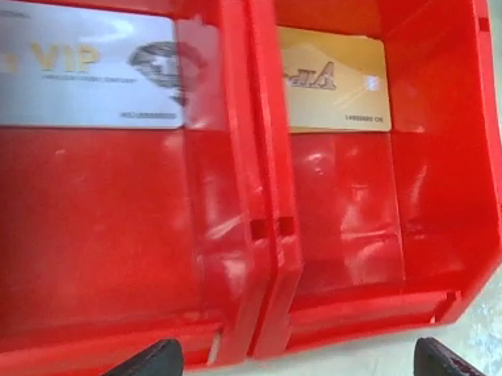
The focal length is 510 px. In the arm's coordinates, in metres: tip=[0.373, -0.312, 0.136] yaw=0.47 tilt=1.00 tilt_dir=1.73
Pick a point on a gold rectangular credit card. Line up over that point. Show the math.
Gold rectangular credit card: at (334, 72)
Going straight down, the gripper lands at: (230, 339)
Error right in the picture ≈ 0.068 m
Error up in the picture ≈ 0.145 m
Picture right, in the arm's axes = (cos(yaw), sin(yaw)) = (cos(0.47), sin(0.47)) = (0.892, 0.453)
Picture up, in the arm's axes = (-sin(yaw), cos(yaw)) = (-0.453, 0.892)
Move = error right × picture right + error up × picture up = 0.068 × (0.892, 0.453) + 0.145 × (-0.453, 0.892) = (-0.005, 0.160) m
New position = tip + move = (0.373, -0.312) + (-0.005, 0.160) = (0.368, -0.152) m
Length of the move = √((-0.005)² + 0.160²) = 0.160 m
Lined up before the move (within 0.02 m)? 0.160 ≥ 0.02, so no
